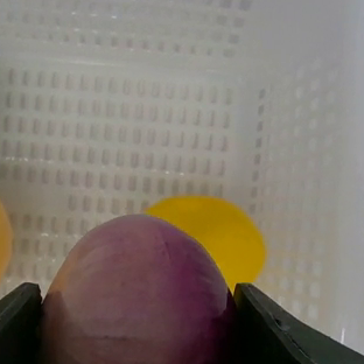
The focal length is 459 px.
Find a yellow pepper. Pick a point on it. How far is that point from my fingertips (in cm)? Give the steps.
Where the fingertips would meet: at (138, 292), depth ≈ 14.9 cm
Yellow pepper: at (215, 236), depth ≈ 23.4 cm
Forward = object depth − fingertip depth = 23.4 − 14.9 = 8.5 cm
Right of the fingertips ≈ 3.7 cm
Down from the fingertips ≈ -1.7 cm
Straight-line distance = √(forward² + right² + down²) = √(8.5² + 3.7² + (-1.7)²) = 9.4 cm
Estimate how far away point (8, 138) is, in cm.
29.8
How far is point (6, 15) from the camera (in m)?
0.271
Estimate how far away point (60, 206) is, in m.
0.298
